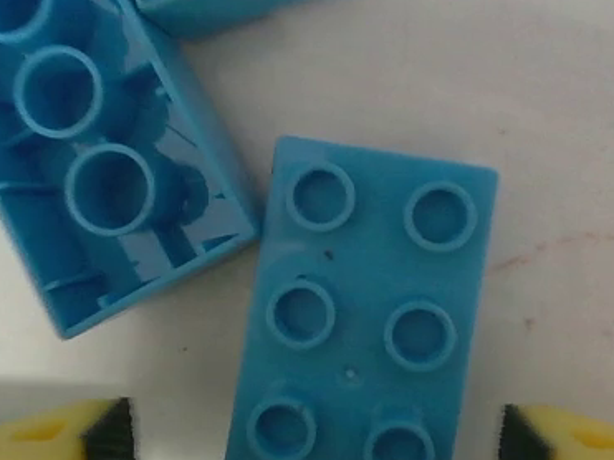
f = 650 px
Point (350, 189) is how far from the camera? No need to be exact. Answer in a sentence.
That's 9 centimeters.

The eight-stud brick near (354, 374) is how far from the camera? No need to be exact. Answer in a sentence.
That's 9 centimeters.

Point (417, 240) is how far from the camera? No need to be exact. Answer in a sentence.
That's 9 centimeters.

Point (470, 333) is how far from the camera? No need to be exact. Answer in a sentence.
That's 9 centimeters.

